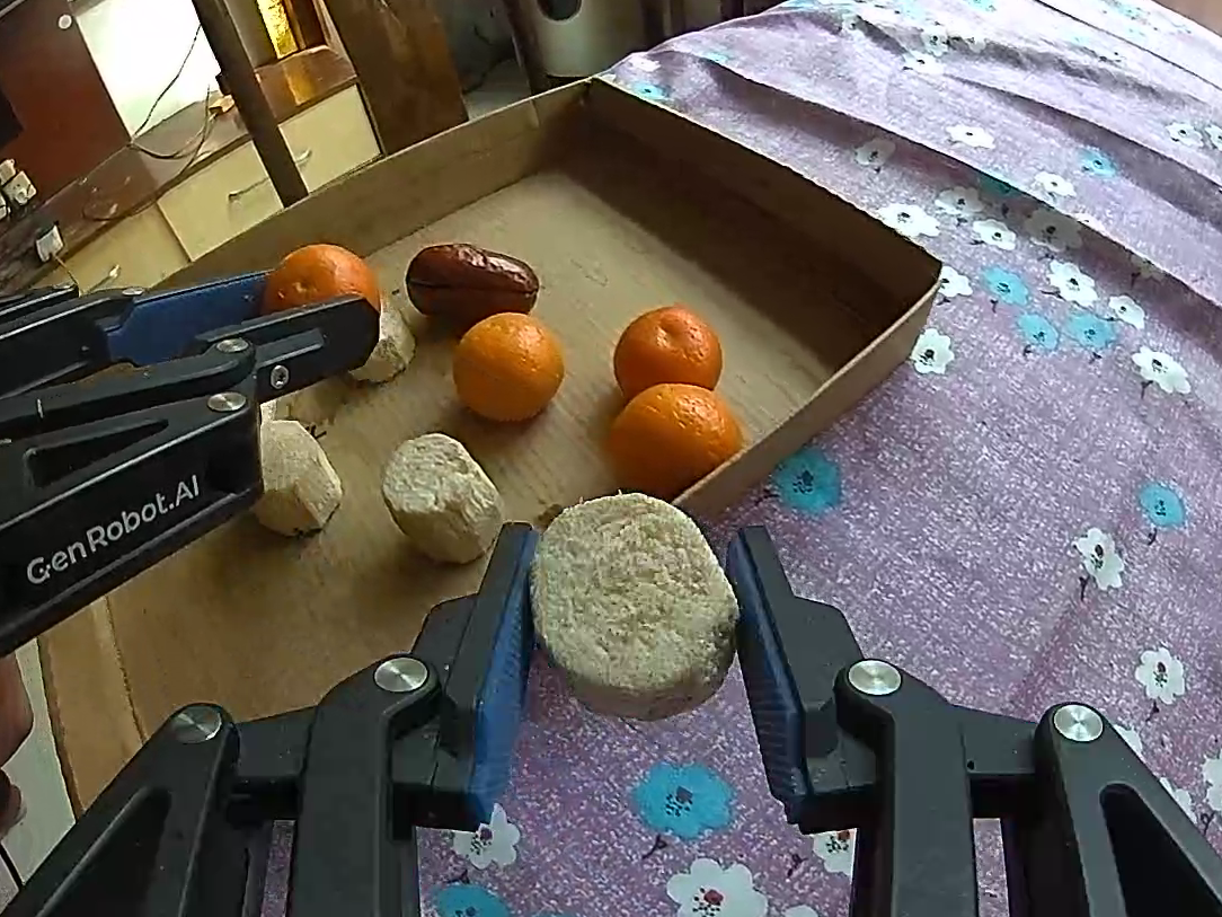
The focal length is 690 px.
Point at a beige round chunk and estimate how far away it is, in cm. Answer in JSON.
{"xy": [635, 610], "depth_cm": 9.6}
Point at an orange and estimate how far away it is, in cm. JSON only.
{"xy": [672, 438], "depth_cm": 18.3}
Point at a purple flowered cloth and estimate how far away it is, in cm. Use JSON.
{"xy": [1174, 448], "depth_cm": 19.3}
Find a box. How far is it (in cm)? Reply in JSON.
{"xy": [635, 208], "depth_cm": 30.2}
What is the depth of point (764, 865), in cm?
13.6
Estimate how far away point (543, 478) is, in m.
0.212
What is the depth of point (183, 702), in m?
0.162
